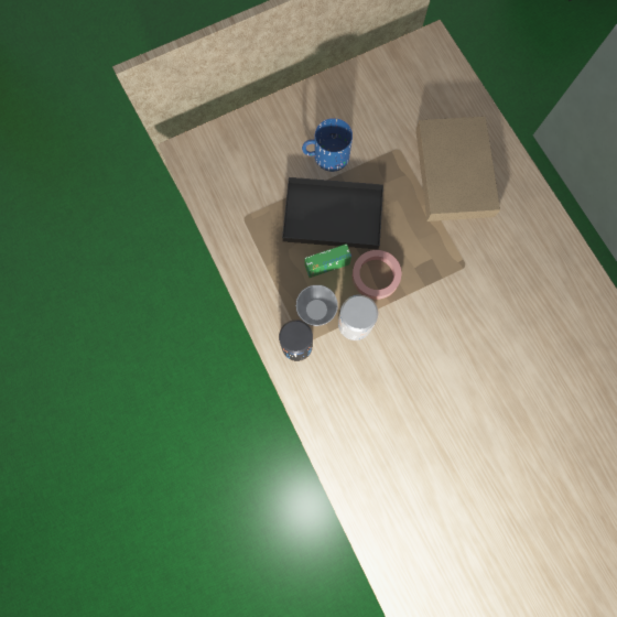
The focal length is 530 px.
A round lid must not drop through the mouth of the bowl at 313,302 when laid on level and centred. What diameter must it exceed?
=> 0.08 meters
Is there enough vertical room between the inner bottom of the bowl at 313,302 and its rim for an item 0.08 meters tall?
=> no
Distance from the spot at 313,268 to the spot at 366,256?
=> 0.13 meters
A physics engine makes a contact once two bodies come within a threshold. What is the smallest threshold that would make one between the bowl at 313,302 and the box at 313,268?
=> 0.03 meters
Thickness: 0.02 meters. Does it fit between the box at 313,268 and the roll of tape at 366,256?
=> no
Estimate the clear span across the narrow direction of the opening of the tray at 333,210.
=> 0.14 meters
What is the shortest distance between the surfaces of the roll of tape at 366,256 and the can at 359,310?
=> 0.03 meters
